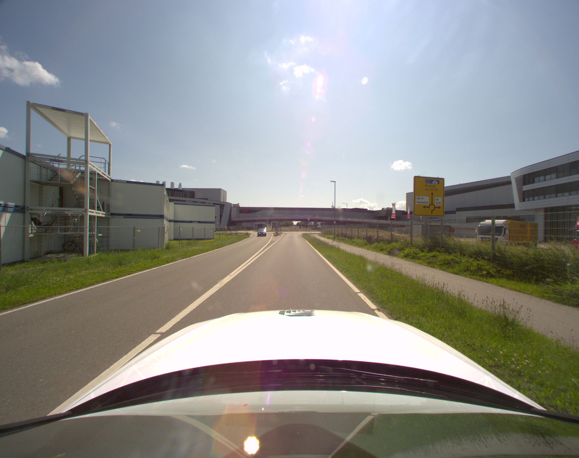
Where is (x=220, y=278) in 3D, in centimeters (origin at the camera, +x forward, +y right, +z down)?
(658, -222, 153)

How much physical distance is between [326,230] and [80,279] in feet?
129

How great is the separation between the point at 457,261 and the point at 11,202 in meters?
20.2

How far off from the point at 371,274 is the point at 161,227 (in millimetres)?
18210

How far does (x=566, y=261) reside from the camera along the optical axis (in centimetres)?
553

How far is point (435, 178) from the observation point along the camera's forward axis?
12873 millimetres

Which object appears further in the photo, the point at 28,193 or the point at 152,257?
the point at 28,193

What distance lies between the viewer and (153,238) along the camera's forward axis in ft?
60.2

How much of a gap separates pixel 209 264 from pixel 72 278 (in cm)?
415

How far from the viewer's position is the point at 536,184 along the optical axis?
5122 centimetres

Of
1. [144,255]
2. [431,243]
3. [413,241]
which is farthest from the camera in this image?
[413,241]

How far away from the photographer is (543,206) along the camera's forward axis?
163 ft

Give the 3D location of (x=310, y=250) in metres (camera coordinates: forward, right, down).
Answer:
(14.43, 1.12, 1.50)

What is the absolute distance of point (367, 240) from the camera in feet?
63.0

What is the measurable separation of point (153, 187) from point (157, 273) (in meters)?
13.9

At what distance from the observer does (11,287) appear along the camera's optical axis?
5136 mm

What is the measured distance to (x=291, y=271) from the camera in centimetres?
750

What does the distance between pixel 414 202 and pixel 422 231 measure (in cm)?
200

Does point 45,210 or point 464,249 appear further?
point 45,210

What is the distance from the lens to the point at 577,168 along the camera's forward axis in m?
43.4

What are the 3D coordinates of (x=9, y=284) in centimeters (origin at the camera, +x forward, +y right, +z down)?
(540, -709, 140)

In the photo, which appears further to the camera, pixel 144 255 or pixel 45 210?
pixel 45 210

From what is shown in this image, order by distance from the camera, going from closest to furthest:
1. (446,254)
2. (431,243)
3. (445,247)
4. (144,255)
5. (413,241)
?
1. (446,254)
2. (445,247)
3. (431,243)
4. (144,255)
5. (413,241)
